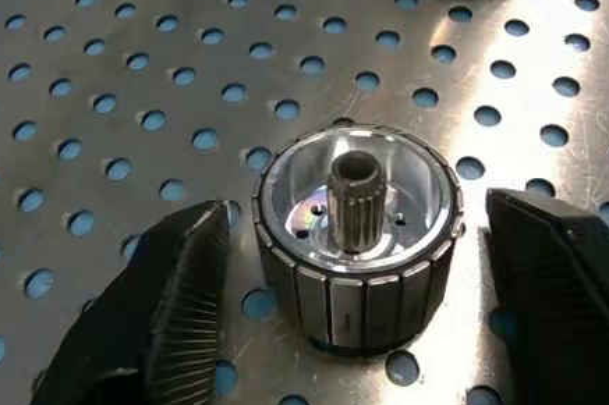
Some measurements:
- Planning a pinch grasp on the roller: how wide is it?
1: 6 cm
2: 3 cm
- 2
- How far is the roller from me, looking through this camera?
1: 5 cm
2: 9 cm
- 2
